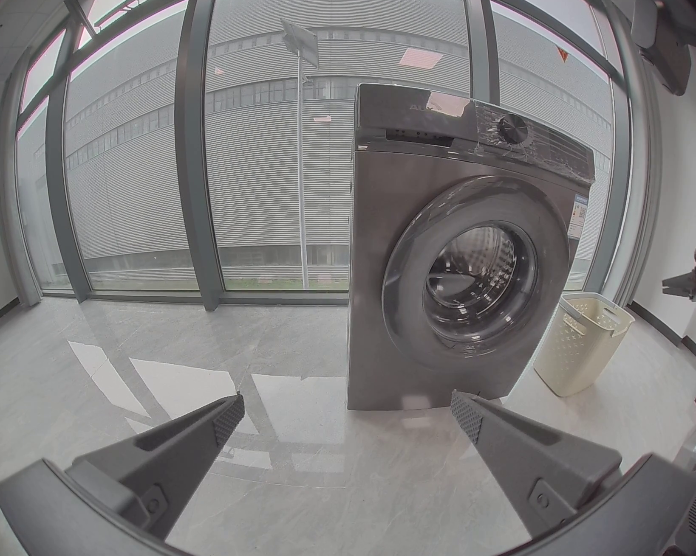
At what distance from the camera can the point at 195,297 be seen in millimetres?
1216

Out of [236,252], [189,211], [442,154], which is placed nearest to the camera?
[442,154]

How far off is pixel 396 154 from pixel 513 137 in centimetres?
23.5

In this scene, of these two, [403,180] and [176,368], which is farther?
[176,368]

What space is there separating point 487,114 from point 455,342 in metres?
0.512

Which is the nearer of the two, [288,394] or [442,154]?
[442,154]

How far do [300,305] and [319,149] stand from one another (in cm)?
84.3

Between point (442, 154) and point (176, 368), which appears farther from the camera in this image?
point (176, 368)

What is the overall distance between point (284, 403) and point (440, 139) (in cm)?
82.9

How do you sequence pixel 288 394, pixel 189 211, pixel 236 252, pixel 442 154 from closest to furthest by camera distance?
pixel 442 154 < pixel 288 394 < pixel 189 211 < pixel 236 252

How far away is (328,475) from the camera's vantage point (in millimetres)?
449

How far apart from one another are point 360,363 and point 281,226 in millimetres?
878

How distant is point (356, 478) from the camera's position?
0.445 metres

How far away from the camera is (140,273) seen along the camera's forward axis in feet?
3.913

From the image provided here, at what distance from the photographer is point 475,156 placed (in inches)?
13.29

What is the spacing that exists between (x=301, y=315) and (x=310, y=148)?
860 millimetres

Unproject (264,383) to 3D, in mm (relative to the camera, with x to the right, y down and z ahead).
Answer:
(-307, 390, 729)

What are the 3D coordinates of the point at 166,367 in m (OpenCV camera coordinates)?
(-0.779, 0.380, 0.728)

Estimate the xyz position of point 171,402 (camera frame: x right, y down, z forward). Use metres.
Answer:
(-0.635, 0.445, 0.585)

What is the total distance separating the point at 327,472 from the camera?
45.8cm

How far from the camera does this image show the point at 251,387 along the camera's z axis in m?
0.705

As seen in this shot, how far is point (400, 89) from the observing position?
29.8cm

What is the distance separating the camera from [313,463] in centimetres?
48.0
